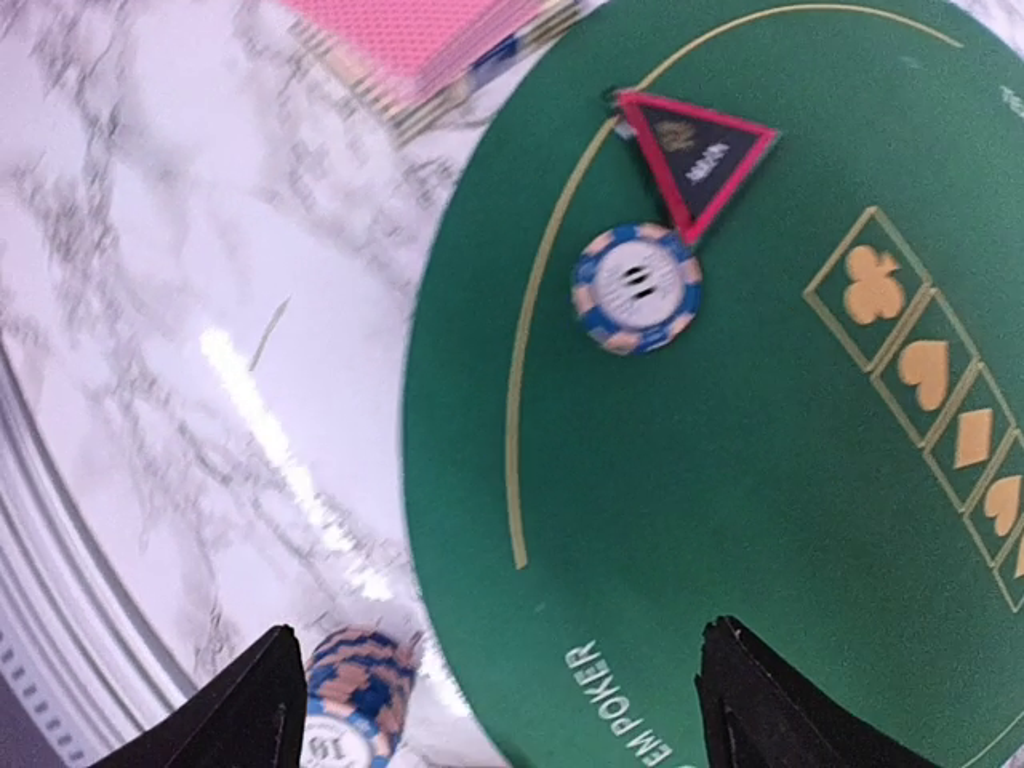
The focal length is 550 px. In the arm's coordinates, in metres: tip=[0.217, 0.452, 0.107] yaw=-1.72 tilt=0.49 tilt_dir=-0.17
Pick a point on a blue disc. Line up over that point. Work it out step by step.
Blue disc: pixel (637, 279)
Going straight down, the gripper lands at: (500, 540)
Offset right in the image ≈ 0.045 m
Offset up in the image ≈ 0.086 m
Image right, in the arm's axes = (cos(yaw), sin(yaw)) = (cos(-1.72), sin(-1.72)) = (-0.149, -0.989)
Image up, in the arm's axes = (-sin(yaw), cos(yaw)) = (0.989, -0.149)
Move = offset right × image right + offset up × image up = 0.045 × (-0.149, -0.989) + 0.086 × (0.989, -0.149) = (0.078, -0.057) m
Target = tip + move = (0.217, 0.452) + (0.078, -0.057) = (0.295, 0.395) m
Length of the move = √(0.078² + (-0.057)²) = 0.097 m
Lined up to begin with (within 0.02 m)? 0.097 ≥ 0.02, so no
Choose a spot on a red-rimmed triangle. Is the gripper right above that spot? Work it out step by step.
Red-rimmed triangle: pixel (701, 152)
Going straight down, the gripper lands at: (500, 540)
Offset right in the image ≈ 0.072 m
Offset up in the image ≈ 0.133 m
Image right, in the arm's axes = (cos(yaw), sin(yaw)) = (cos(-1.72), sin(-1.72)) = (-0.149, -0.989)
Image up, in the arm's axes = (-sin(yaw), cos(yaw)) = (0.989, -0.149)
Move = offset right × image right + offset up × image up = 0.072 × (-0.149, -0.989) + 0.133 × (0.989, -0.149) = (0.121, -0.091) m
Target = tip + move = (0.217, 0.452) + (0.121, -0.091) = (0.338, 0.361) m
Length of the move = √(0.121² + (-0.091)²) = 0.151 m
Lined up (within 0.02 m)? 0.151 ≥ 0.02, so no
